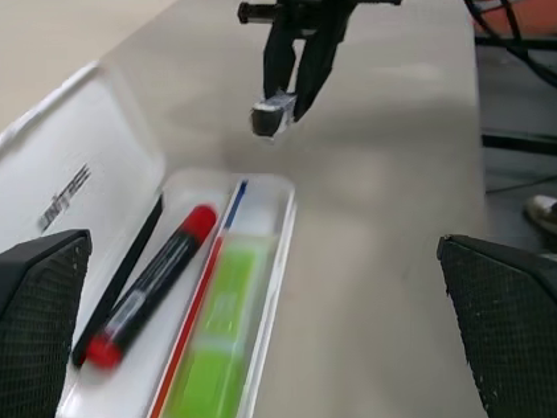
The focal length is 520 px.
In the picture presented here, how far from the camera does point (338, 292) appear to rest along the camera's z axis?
0.278 meters

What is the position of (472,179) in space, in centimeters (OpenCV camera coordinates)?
(13.0, -2.0, 36.3)

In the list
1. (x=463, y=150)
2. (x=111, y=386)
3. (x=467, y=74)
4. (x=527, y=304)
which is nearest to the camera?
(x=527, y=304)

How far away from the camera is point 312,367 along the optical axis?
240 millimetres

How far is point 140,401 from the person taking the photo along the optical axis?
220mm

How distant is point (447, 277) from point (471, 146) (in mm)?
318

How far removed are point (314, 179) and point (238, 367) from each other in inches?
6.58

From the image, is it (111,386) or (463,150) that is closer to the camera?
(111,386)

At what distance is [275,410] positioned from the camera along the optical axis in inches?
8.67

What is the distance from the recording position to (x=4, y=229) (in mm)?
214

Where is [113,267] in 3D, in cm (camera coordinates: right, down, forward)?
(-8.8, 3.2, 27.1)

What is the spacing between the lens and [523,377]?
0.078 m

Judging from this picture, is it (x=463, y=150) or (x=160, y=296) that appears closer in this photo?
(x=160, y=296)

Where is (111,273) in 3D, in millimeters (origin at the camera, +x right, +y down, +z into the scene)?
(-88, 34, 268)

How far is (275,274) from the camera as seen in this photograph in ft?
0.905

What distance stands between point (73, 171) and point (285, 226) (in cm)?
12.1

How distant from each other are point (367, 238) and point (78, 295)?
0.234m

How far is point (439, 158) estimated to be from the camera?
1.259 ft

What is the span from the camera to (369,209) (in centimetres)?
33.4

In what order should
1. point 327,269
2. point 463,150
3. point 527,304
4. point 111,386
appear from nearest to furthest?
1. point 527,304
2. point 111,386
3. point 327,269
4. point 463,150

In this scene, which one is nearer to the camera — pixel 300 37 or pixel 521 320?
pixel 521 320

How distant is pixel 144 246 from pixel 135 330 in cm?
6.8
